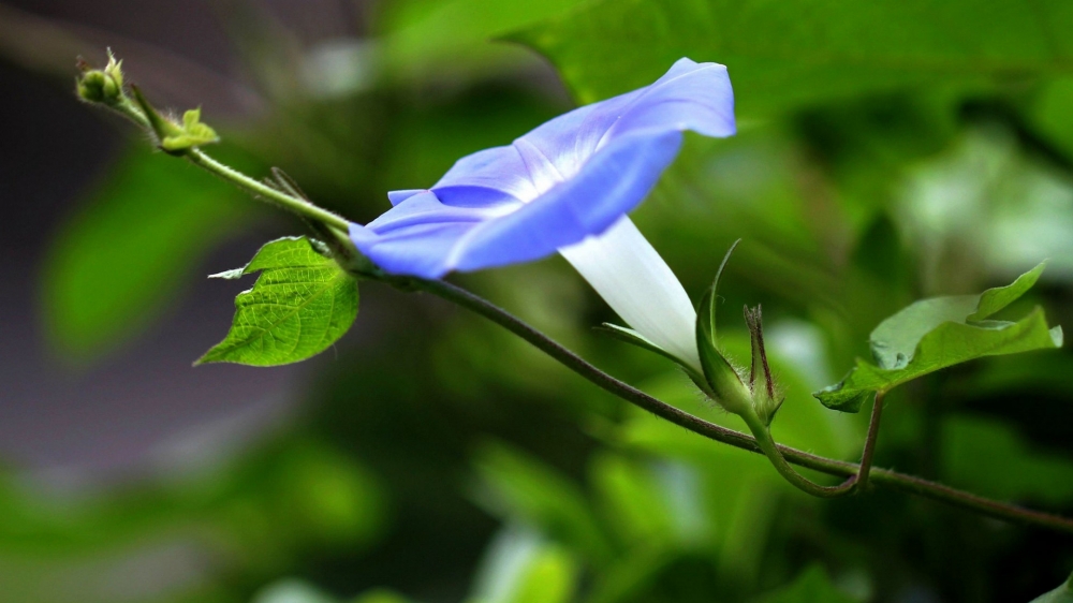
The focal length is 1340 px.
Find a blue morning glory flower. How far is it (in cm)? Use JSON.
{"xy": [566, 200], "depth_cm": 17.7}
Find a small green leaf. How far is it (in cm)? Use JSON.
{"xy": [942, 341], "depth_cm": 18.8}
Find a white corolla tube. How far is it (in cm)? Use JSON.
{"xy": [638, 287], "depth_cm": 19.9}
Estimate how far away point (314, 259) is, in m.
0.196
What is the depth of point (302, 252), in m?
0.194
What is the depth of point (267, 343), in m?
0.202
